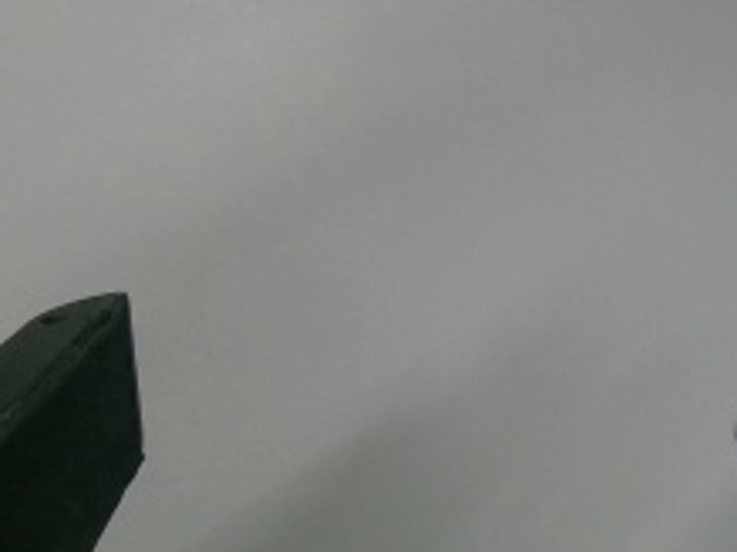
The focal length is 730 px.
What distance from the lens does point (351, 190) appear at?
183mm

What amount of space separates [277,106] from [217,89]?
1.9 cm

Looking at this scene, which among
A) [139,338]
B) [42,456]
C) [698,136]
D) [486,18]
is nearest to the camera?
[42,456]

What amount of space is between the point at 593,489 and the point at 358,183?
9.1cm

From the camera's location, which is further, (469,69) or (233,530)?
(469,69)

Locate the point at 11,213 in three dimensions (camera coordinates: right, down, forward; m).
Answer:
(-0.090, -0.016, 0.182)

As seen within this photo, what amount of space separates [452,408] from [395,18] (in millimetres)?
124

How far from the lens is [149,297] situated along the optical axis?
0.550 feet

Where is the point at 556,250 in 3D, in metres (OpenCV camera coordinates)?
(0.044, -0.006, 0.172)

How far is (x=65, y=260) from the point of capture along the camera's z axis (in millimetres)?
174

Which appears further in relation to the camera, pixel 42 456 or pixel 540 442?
pixel 540 442

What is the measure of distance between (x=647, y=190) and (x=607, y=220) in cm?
1.5

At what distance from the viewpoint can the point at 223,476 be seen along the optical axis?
14.4 cm

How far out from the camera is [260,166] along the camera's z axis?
0.19 meters

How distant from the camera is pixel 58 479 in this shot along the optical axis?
0.244 feet

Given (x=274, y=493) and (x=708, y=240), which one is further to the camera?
(x=708, y=240)

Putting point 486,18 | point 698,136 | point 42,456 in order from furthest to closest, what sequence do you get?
1. point 486,18
2. point 698,136
3. point 42,456

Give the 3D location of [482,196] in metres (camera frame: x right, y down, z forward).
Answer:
(0.028, -0.019, 0.181)

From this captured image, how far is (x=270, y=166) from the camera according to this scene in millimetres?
188

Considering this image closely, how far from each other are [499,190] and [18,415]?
0.14 meters

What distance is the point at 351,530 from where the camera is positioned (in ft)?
0.45

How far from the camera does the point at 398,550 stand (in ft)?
0.45

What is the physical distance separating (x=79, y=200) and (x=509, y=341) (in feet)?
0.37
